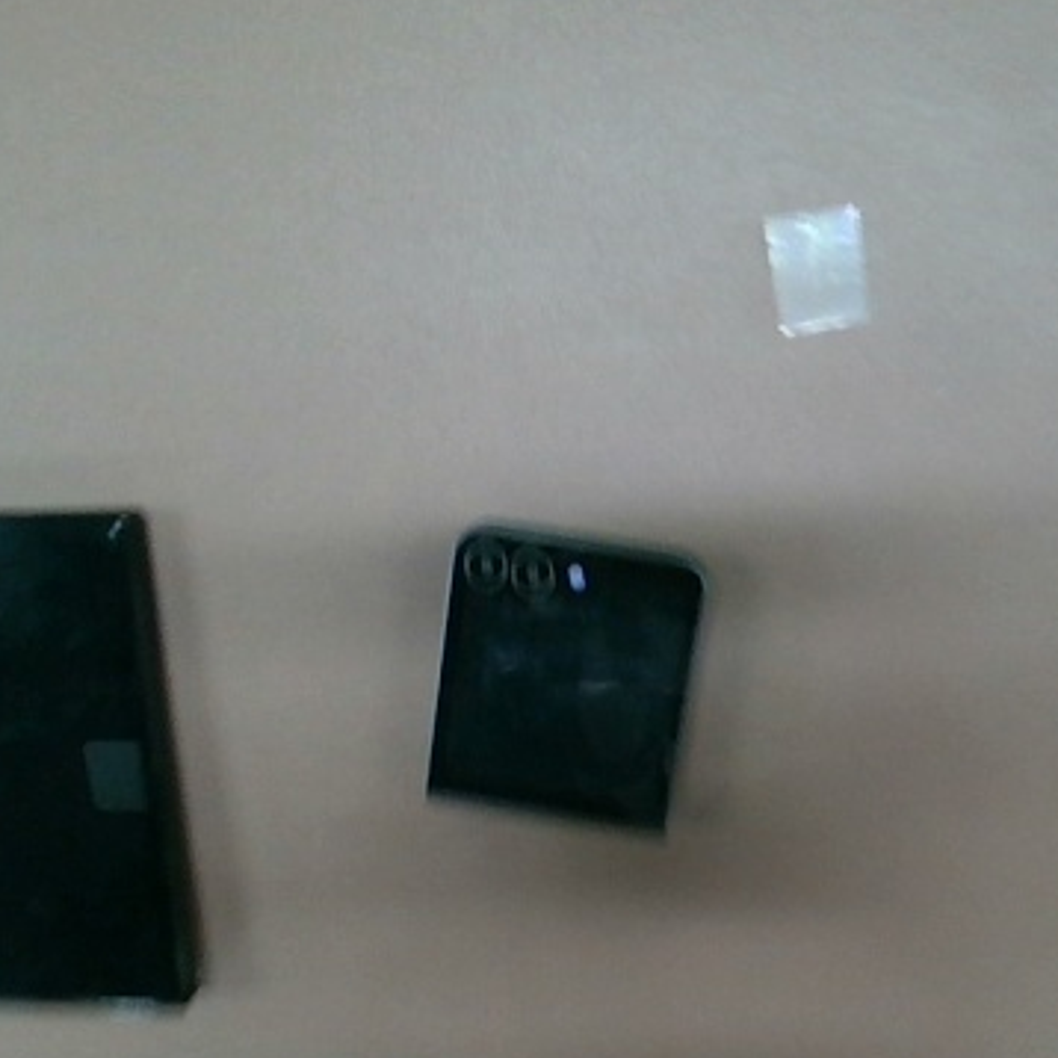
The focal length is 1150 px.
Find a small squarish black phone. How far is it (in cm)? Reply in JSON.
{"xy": [568, 681], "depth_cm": 32.5}
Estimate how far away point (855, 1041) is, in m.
0.363
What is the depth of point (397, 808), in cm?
35.1
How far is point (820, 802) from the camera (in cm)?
34.4
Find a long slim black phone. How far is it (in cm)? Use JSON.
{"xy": [54, 752], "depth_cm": 34.3}
